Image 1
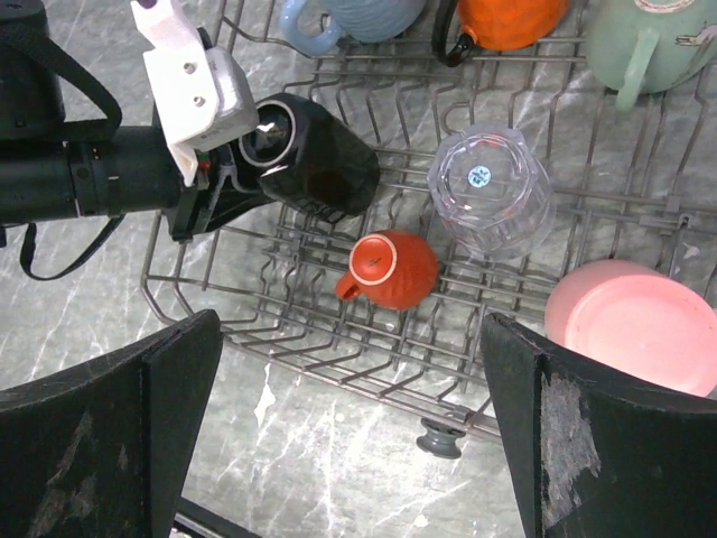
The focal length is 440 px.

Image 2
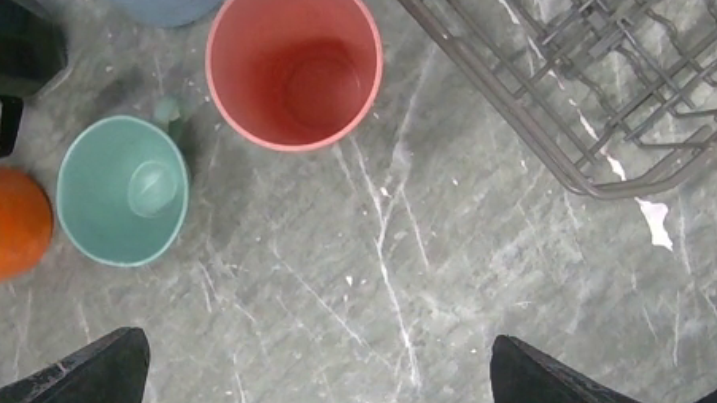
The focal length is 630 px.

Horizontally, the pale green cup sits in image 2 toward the left.
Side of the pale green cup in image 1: right.
